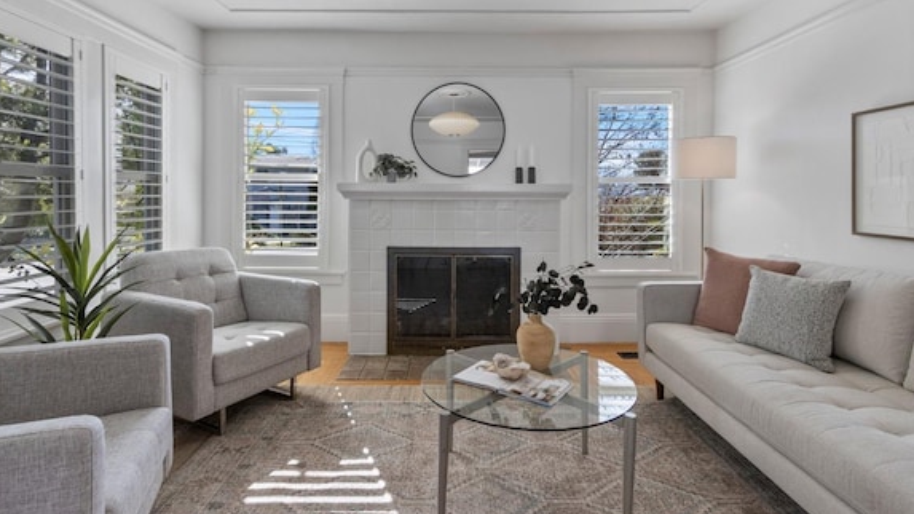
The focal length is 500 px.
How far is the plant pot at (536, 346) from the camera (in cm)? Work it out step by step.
Opposite edges: (536, 313), (536, 371)
Physical span ≈ 24.9 cm
Span in pixels = 371 - 313 = 58 px
Distance = focal length · physical span / span in pixels = 500 · 24.9 / 58 = 214.7 cm
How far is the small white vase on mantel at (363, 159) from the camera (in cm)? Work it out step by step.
Opposite edges: (371, 141), (355, 181)
Physical span ≈ 35.0 cm
Span in pixels = √((371 - 355)² + (181 - 141)²) = 43 px
Distance = focal length · physical span / span in pixels = 500 · 35.0 / 43 = 407.0 cm
